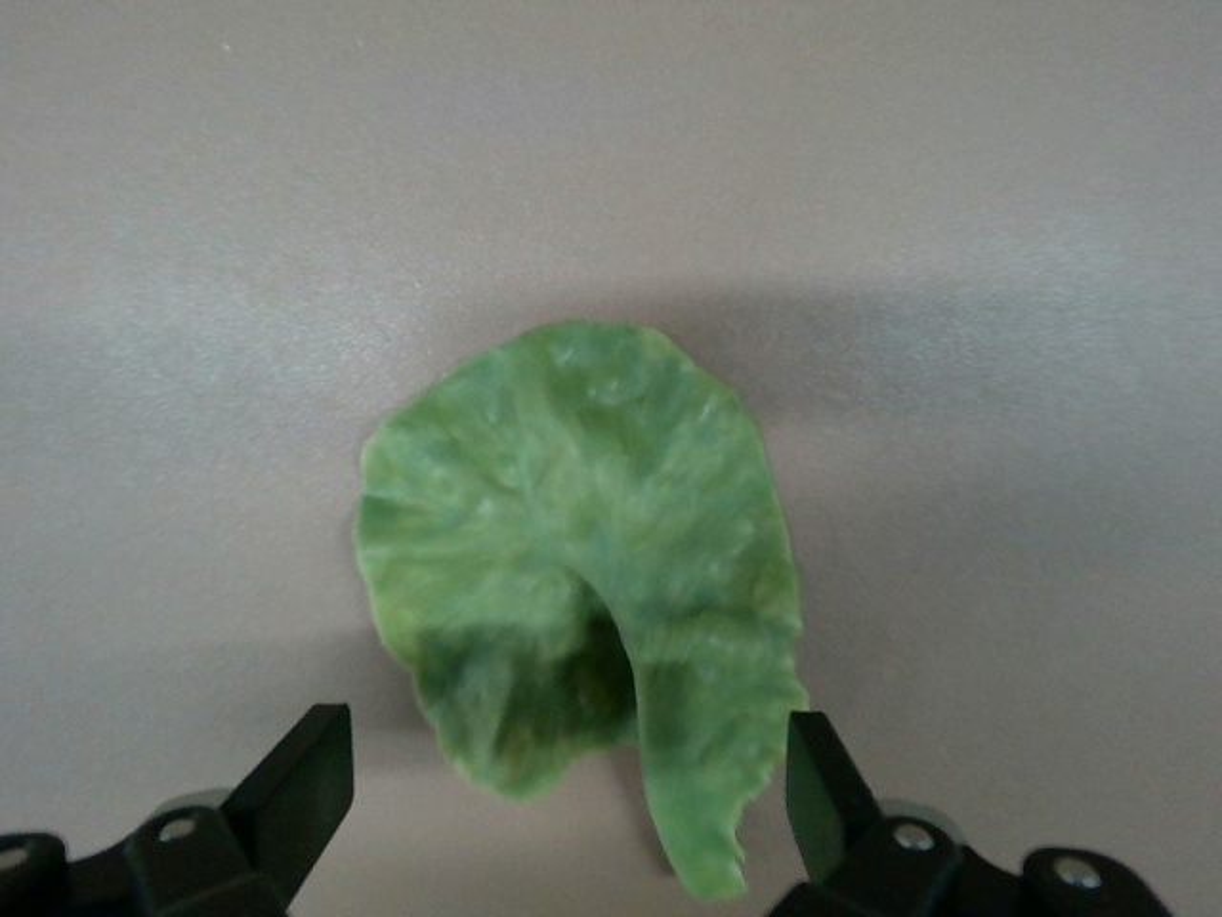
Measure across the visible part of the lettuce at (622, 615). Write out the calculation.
True size ≈ 9.9 cm
Opposite edges: (410, 674), (792, 568)
Size in the image = √((792 - 410)² + (674 - 568)²) = 396 px
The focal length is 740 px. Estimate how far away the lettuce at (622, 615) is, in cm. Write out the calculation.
Distance from the camera = focal length × true size / size in the image = 740 × 9.9 / 396 = 18.5 cm
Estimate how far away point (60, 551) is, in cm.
17.7
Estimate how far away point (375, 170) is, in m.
0.169
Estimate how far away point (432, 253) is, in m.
0.173
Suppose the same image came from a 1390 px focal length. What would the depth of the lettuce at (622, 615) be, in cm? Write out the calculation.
Distance from the camera = focal length × true size / size in the image = 1390 × 9.9 / 396 = 34.8 cm
